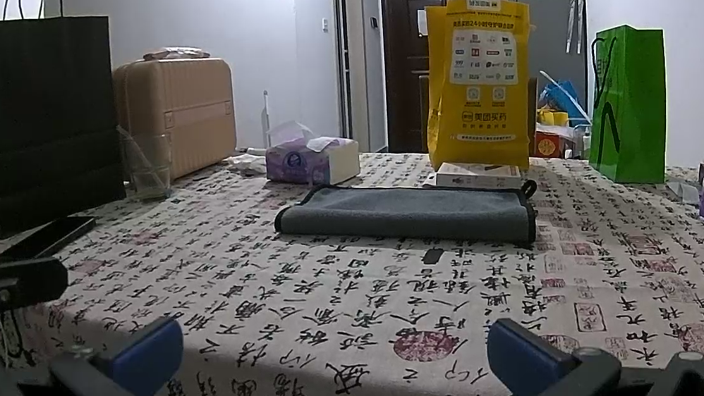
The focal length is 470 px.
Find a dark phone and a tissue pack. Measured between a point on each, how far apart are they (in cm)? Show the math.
Dark phone: at (56, 235), depth ~ 54.5 cm
Tissue pack: at (320, 161), depth ~ 75.9 cm
Gap in the image plane ~ 36.3 cm
Depth gap = 75.9 - 54.5 = 21.4 cm
Distance = sqrt(gap in the image plane**2 + depth gap**2) = sqrt(36.3**2 + 21.4**2) = 42.1 cm
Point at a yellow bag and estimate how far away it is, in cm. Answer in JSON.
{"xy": [478, 118], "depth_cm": 78.5}
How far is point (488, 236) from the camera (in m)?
0.483
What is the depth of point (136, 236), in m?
0.568
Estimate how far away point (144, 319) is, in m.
0.357
